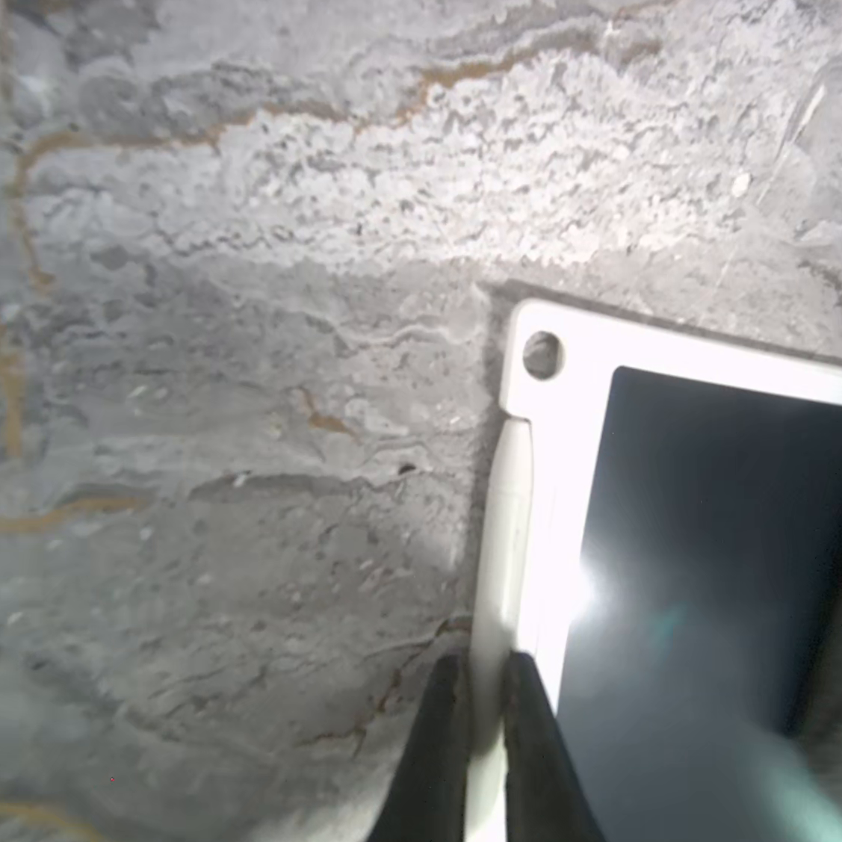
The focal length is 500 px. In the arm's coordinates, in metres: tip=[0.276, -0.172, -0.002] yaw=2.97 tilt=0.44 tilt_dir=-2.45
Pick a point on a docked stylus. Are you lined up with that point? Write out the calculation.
Docked stylus: pixel (512, 474)
Spot straight below the gripper: (490, 691)
Gap right in the picture: about 0.002 m
Gap up in the picture: about 0.041 m
Picture right, in the arm's axes = (cos(yaw), sin(yaw)) = (cos(2.97), sin(2.97)) = (-0.985, 0.171)
Picture up, in the arm's axes = (-sin(yaw), cos(yaw)) = (-0.171, -0.985)
Move = gap right * picture right + gap up * picture up = 0.002 * (-0.985, 0.171) + 0.041 * (-0.171, -0.985) = (-0.009, -0.040) m
Goal = tip + move = (0.276, -0.172) + (-0.009, -0.040) = (0.267, -0.212) m
Distance to move = sqrt((-0.009)^2 + (-0.040)^2) = 0.041 m
Lined up (within 0.02 m)? 0.041 >= 0.02, so no
